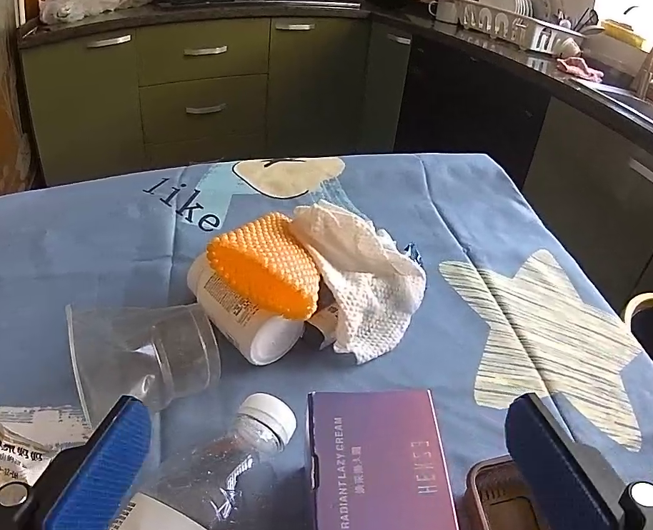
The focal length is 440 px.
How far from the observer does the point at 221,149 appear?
157.3 centimetres

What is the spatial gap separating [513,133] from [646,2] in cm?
79.8

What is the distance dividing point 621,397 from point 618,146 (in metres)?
0.703

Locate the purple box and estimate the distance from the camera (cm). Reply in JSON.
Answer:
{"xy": [381, 490], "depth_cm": 14.8}

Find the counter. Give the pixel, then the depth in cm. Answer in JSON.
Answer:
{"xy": [97, 24], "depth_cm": 111.0}

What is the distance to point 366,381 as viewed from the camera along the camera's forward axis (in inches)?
11.02

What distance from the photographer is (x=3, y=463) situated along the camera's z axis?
0.563 feet

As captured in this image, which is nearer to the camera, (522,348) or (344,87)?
(522,348)

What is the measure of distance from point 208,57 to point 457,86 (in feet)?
2.688

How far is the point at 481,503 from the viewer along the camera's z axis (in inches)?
8.37

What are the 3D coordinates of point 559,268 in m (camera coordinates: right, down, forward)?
(0.234, 0.002, 0.398)

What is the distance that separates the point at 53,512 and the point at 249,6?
155.3 centimetres

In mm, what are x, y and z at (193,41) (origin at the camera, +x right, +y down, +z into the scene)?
(-441, -750, 1289)

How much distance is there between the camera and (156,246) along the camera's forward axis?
362 millimetres

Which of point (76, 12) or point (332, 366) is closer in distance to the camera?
point (332, 366)

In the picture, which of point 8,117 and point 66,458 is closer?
point 66,458

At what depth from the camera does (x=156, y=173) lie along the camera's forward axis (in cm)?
42.6

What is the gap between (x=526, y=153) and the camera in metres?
1.006

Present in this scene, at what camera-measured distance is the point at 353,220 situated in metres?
0.309
